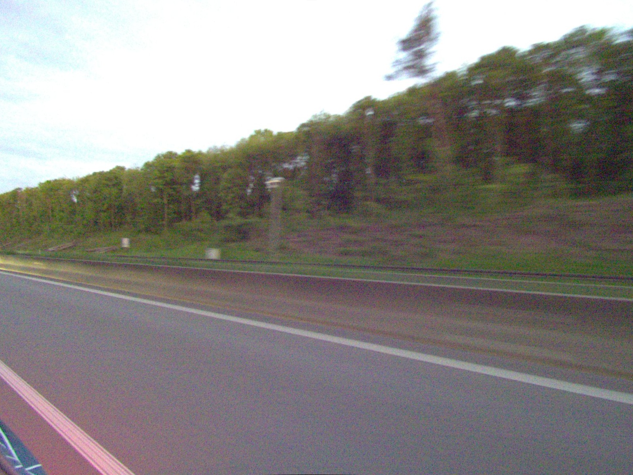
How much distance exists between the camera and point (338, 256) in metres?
36.7

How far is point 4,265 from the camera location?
23.2 meters

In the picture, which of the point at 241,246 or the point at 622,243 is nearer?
the point at 622,243

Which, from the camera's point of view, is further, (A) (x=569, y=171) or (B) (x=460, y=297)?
(A) (x=569, y=171)

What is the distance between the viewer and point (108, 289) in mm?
13024

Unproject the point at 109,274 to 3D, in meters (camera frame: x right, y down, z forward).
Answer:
(-7.01, 1.20, 13.34)

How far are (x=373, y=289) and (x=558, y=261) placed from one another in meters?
23.1

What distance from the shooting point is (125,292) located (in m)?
12.1

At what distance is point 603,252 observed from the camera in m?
24.5

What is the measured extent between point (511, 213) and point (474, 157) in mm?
30169

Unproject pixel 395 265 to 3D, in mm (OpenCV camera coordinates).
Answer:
(6264, 2133, 31372)

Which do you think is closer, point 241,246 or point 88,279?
point 88,279

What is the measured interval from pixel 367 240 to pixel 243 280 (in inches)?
1182

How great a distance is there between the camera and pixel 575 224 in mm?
27432

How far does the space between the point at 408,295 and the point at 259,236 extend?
43.4 meters

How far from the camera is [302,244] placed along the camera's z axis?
1665 inches

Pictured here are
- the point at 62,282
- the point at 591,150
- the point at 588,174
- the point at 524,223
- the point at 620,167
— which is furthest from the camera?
the point at 588,174

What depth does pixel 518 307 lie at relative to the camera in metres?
5.08

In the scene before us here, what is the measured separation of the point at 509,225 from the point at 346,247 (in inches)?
559

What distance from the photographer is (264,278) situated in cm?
830

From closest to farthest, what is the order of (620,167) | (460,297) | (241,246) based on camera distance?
(460,297) → (241,246) → (620,167)

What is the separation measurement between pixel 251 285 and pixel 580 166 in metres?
67.3

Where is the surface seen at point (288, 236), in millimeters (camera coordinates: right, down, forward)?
(-3282, -173, 46030)
